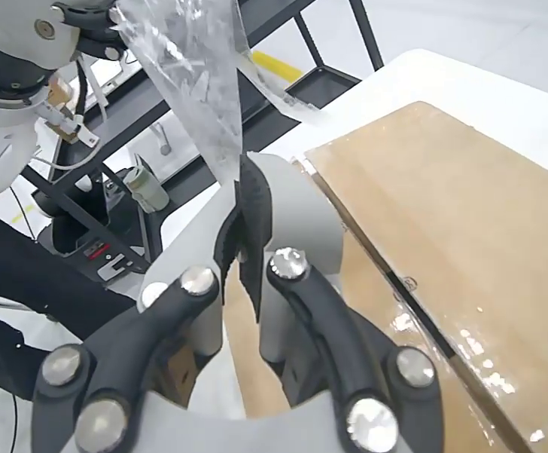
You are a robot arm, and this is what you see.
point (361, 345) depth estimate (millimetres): 77
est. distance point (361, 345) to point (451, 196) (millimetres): 211
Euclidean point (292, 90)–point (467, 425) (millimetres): 1006
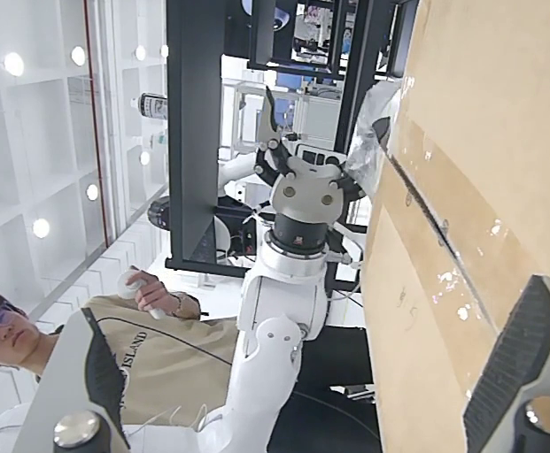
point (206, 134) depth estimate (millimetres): 991
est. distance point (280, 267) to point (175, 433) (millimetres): 348
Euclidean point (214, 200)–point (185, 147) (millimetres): 324
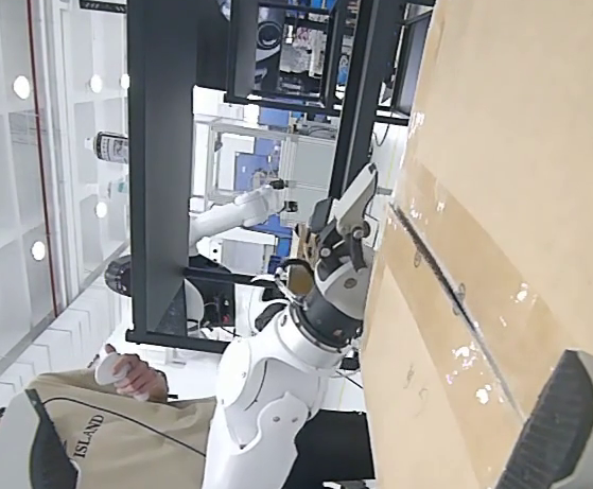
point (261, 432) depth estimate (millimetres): 498
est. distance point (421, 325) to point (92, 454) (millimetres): 961
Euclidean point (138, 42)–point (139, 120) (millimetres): 103
